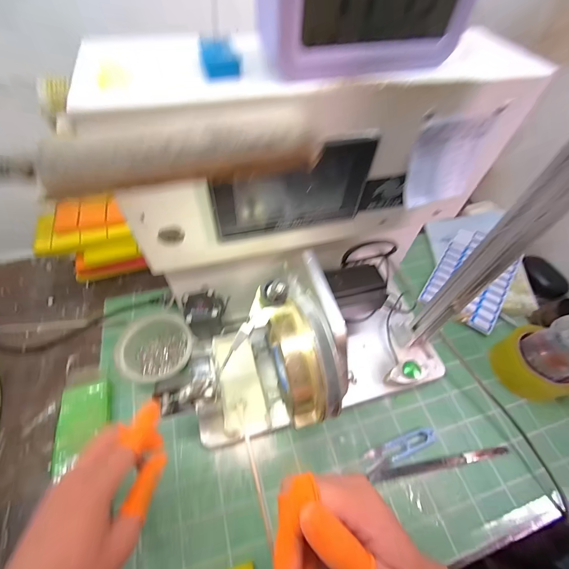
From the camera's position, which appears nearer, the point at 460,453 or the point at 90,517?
the point at 90,517

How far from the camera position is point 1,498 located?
33.5cm

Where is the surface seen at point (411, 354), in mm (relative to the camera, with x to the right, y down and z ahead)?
(189, 104, 436)

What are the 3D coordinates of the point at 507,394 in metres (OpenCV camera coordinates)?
(0.320, 0.158, 0.421)

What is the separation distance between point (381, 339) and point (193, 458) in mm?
304

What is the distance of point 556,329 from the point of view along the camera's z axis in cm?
36.9

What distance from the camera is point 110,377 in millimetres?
410

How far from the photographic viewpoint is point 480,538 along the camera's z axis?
13.12 inches

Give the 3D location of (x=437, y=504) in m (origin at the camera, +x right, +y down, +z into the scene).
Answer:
(0.183, 0.264, 0.351)

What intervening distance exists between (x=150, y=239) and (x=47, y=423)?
1.050 ft

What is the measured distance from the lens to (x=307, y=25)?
171 mm

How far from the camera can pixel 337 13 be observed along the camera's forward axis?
0.567 ft

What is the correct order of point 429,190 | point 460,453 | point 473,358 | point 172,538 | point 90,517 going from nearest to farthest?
point 90,517 < point 429,190 < point 172,538 < point 460,453 < point 473,358

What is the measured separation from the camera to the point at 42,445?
36.7 cm

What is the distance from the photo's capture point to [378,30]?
189mm

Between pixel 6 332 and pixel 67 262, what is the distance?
13.8 centimetres

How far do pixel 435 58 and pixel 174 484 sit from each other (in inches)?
19.30

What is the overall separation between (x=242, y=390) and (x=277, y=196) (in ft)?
0.873

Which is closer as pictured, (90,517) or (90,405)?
(90,517)

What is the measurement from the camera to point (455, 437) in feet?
1.279

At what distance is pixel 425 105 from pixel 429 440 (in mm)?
385

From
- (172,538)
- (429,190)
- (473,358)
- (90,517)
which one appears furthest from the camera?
(473,358)
